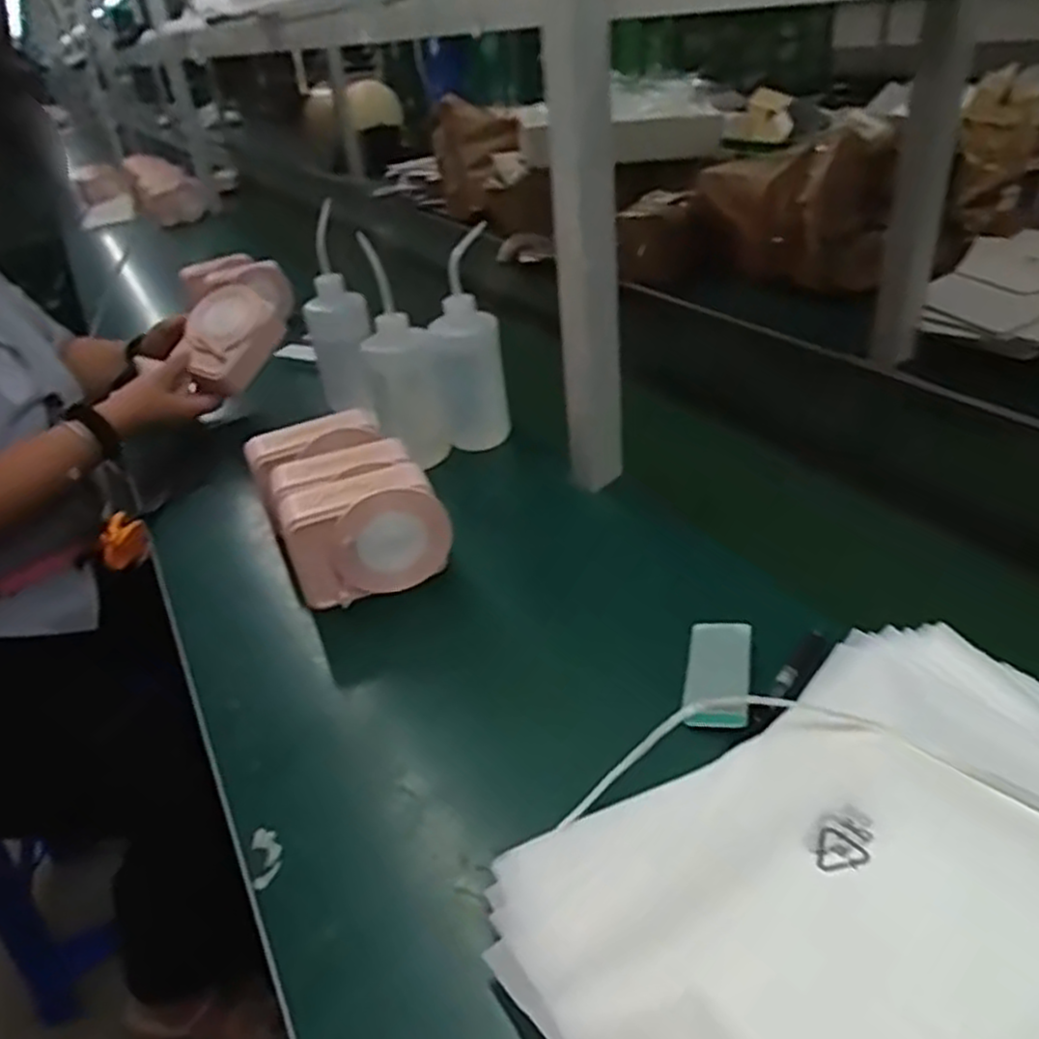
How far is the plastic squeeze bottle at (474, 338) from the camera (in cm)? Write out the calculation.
Edges: (453, 247), (481, 452)
True size across the view ≈ 22.8 cm
Size in the image = sqrt((481 - 453)^2 + (452 - 247)^2) = 207 px
Focal length ≈ 770 px
Depth = focal length * true size / size in the image = 770 * 22.8 / 207 = 84.8 cm
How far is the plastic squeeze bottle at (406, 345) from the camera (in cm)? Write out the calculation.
Edges: (367, 236), (426, 470)
True size across the view ≈ 25.5 cm
Size in the image = sqrt((426 - 367)^2 + (470 - 236)^2) = 241 px
Depth = focal length * true size / size in the image = 770 * 25.5 / 241 = 81.5 cm
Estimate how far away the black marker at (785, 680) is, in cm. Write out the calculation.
Edges: (822, 633), (755, 726)
True size across the view ≈ 8.0 cm
Size in the image = sqrt((822 - 755)^2 + (726 - 633)^2) = 115 px
Depth = focal length * true size / size in the image = 770 * 8.0 / 115 = 53.6 cm
